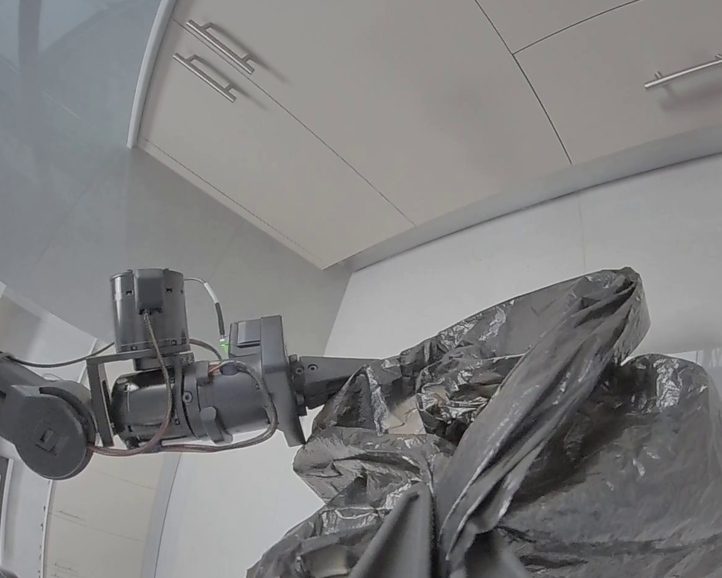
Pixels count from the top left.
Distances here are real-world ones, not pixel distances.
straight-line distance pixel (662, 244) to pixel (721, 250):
9.6 centimeters.
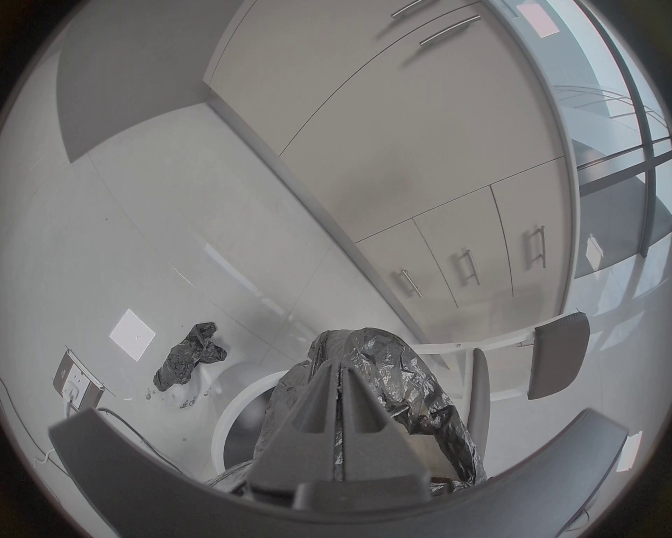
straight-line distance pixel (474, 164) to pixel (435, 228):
20.2 centimeters.
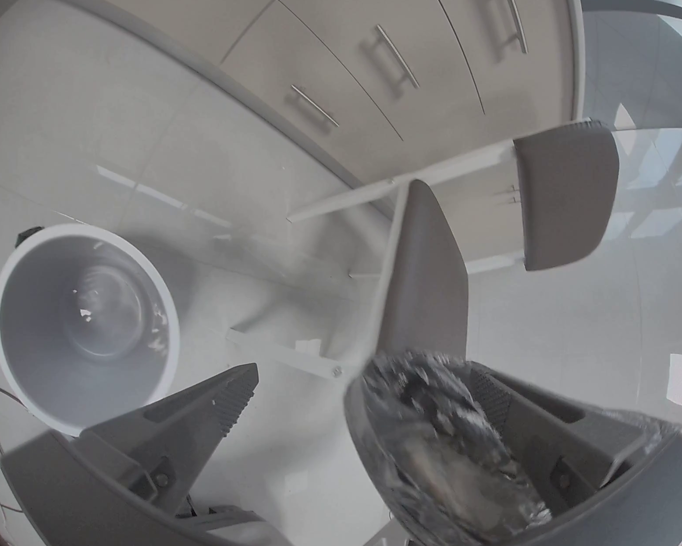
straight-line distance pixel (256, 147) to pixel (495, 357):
127.5 centimeters.
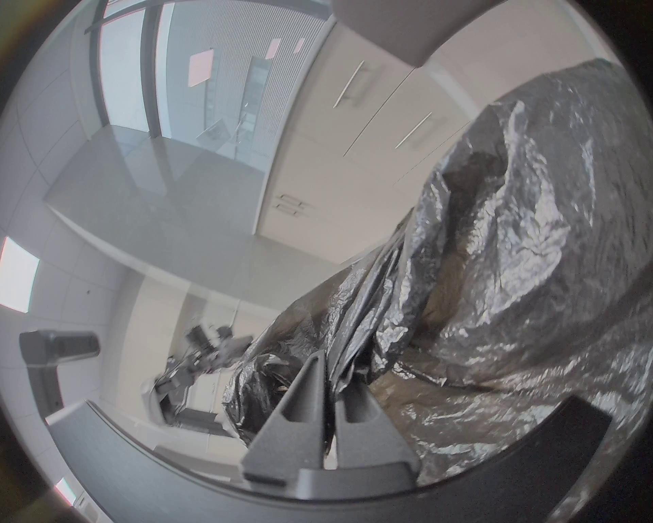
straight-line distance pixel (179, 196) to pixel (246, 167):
56.5 centimeters.
